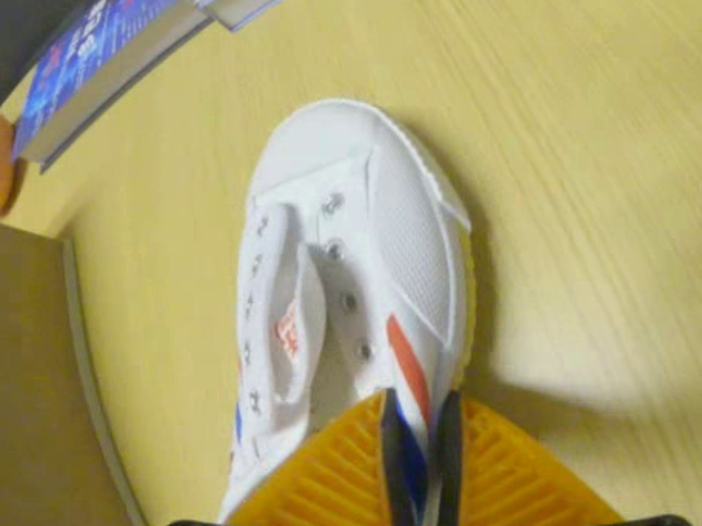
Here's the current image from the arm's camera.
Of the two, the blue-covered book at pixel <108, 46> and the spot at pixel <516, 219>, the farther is the blue-covered book at pixel <108, 46>.
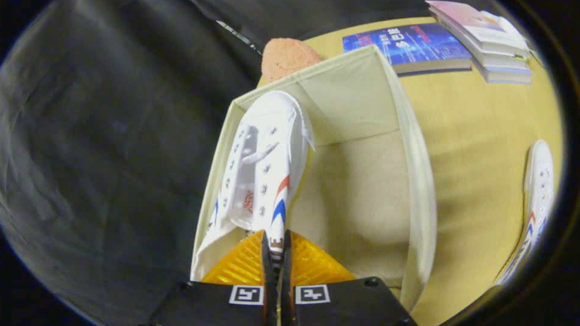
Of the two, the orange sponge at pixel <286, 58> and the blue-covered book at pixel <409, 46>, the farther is the orange sponge.
